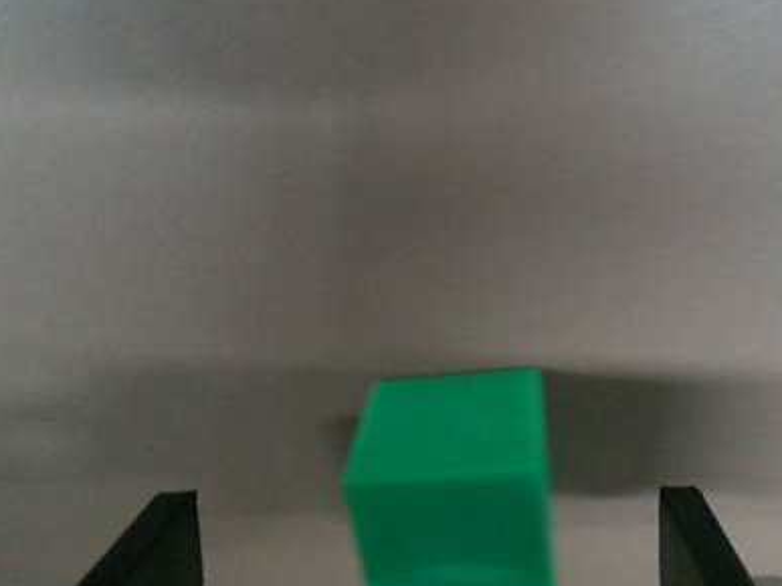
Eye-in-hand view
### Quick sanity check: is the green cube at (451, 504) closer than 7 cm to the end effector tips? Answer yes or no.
yes

